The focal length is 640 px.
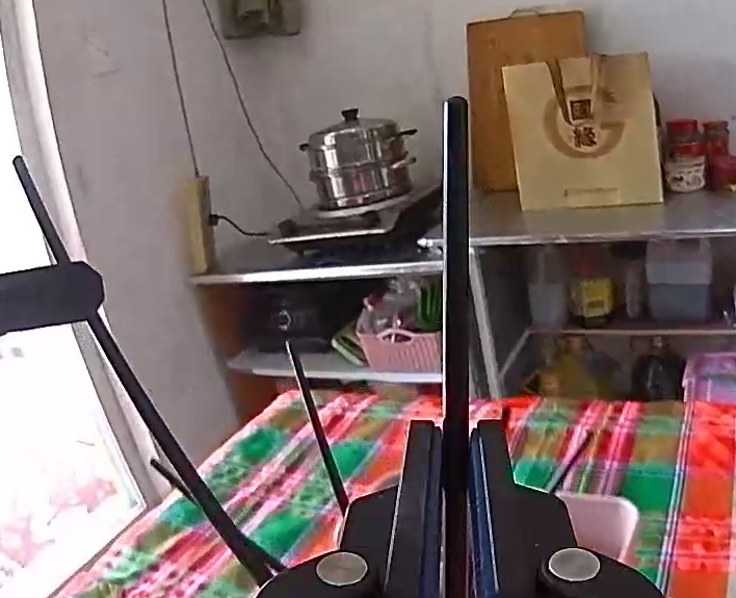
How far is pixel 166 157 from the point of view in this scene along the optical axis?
1.526 metres

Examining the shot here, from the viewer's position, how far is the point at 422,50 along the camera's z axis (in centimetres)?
162.2

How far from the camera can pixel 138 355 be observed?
4.902 feet

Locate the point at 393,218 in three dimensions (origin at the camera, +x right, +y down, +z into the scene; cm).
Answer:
(5.3, -17.0, 135.8)

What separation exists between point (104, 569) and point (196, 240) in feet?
3.779

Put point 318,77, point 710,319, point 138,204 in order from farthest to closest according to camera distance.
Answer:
1. point 318,77
2. point 138,204
3. point 710,319

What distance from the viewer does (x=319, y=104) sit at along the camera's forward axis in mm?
1807

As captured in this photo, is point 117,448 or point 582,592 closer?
point 582,592

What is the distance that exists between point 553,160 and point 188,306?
96.3 cm

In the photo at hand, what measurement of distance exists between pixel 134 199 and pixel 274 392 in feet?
2.312

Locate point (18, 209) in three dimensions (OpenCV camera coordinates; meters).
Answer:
(-0.847, -0.204, 1.365)

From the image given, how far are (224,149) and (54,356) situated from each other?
0.709 m

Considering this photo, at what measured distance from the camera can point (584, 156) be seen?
1264 millimetres

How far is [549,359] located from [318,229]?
2.208ft

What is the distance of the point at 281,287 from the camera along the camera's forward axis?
167.6cm

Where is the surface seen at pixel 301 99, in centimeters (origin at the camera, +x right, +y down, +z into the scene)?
(-20.3, -58.4, 182.2)

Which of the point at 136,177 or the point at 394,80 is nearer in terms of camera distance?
the point at 136,177

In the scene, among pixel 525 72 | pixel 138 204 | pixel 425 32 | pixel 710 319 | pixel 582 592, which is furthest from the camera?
pixel 425 32

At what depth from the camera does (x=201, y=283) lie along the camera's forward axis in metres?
1.601

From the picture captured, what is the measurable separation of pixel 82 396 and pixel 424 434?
159.0 cm

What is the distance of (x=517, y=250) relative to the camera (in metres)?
1.522

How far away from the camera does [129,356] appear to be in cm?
147.0

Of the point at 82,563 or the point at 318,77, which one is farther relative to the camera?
the point at 318,77
